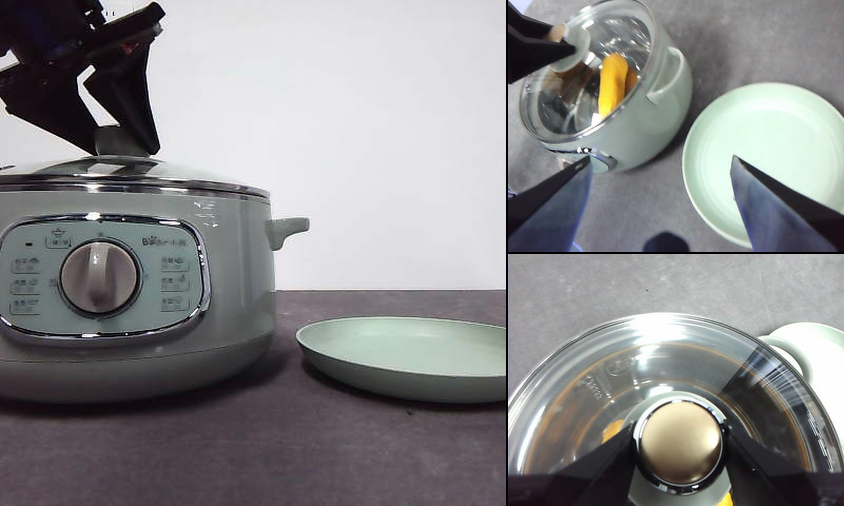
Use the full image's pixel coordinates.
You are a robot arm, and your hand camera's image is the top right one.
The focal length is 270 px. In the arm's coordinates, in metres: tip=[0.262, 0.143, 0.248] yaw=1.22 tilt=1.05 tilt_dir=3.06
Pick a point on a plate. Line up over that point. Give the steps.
Plate: pixel (765, 147)
Going straight down, the gripper lands at: (743, 240)
Gap right in the picture ≈ 0.044 m
Gap up in the picture ≈ 0.108 m
Picture right, in the arm's axes = (cos(yaw), sin(yaw)) = (cos(1.22), sin(1.22)) = (0.344, 0.939)
Picture up, in the arm's axes = (-sin(yaw), cos(yaw)) = (-0.939, 0.344)
Move = gap right × picture right + gap up × picture up = 0.044 × (0.344, 0.939) + 0.108 × (-0.939, 0.344) = (-0.086, 0.078) m
New position = tip + move = (0.262, 0.143) + (-0.086, 0.078) = (0.176, 0.221) m
Distance to move = √((-0.086)² + 0.078²) = 0.116 m
Lined up before moving (within 0.02 m)? 0.116 ≥ 0.02, so no
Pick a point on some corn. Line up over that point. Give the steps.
Corn: pixel (612, 84)
Going straight down, the gripper lands at: (743, 240)
Gap right in the picture ≈ -0.147 m
Gap up in the picture ≈ 0.213 m
Picture right, in the arm's axes = (cos(yaw), sin(yaw)) = (cos(1.22), sin(1.22)) = (0.344, 0.939)
Picture up, in the arm's axes = (-sin(yaw), cos(yaw)) = (-0.939, 0.344)
Move = gap right × picture right + gap up × picture up = -0.147 × (0.344, 0.939) + 0.213 × (-0.939, 0.344) = (-0.251, -0.065) m
New position = tip + move = (0.262, 0.143) + (-0.251, -0.065) = (0.011, 0.078) m
Distance to move = √((-0.251)² + (-0.065)²) = 0.259 m
Lined up before moving (within 0.02 m)? 0.259 ≥ 0.02, so no
